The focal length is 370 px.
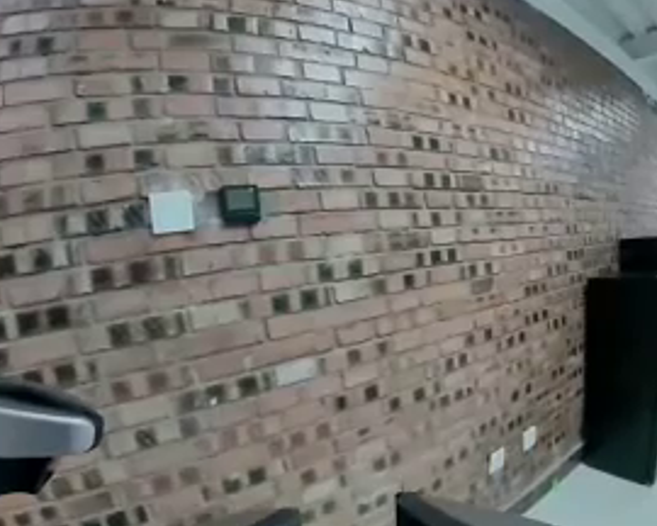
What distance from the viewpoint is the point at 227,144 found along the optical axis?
999 millimetres

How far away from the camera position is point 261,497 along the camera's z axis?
0.976m

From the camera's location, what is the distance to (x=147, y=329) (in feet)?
2.859

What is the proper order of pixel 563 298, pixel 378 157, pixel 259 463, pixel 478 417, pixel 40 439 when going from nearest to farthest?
pixel 40 439 → pixel 259 463 → pixel 378 157 → pixel 478 417 → pixel 563 298

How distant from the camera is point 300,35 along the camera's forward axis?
3.692ft

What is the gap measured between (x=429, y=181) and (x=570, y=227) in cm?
111.6

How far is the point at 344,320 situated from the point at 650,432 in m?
1.931

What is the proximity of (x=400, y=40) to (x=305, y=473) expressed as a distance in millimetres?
1586

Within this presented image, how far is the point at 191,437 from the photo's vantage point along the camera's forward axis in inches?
35.37

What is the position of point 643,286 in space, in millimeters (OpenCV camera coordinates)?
(1652, 71, 1570)

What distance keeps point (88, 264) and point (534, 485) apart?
2292 mm

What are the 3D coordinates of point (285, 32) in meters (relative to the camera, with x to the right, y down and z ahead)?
(-0.137, -0.733, 1.100)

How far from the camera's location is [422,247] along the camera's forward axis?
1.304 m

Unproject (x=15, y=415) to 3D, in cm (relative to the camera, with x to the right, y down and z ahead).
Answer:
(-21.7, 9.6, 19.6)

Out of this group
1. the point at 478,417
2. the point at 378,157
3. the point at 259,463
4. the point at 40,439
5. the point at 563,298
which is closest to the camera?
the point at 40,439

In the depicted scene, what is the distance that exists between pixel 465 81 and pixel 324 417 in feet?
4.806

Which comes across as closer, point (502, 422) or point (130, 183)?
point (130, 183)

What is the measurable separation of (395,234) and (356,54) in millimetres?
643

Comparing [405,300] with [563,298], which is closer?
[405,300]

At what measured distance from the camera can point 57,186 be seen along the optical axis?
2.595 feet

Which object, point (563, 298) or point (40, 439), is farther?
point (563, 298)

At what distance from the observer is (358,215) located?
118.5cm

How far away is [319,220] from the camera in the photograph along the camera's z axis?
3.663 feet
